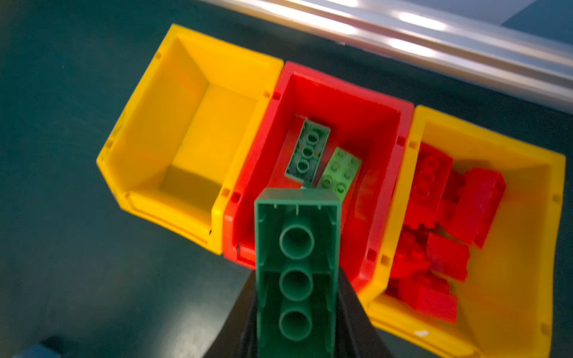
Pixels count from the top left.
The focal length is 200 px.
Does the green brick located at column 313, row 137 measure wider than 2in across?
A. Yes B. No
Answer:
B
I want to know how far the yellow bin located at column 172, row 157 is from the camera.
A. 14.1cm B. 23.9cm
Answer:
B
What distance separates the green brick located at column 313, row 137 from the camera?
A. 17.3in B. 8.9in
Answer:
B
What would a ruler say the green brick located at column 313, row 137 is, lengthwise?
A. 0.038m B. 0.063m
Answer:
B
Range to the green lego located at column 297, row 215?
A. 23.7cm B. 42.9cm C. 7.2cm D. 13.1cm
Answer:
C
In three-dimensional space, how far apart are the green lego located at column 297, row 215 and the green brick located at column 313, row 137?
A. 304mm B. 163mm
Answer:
B
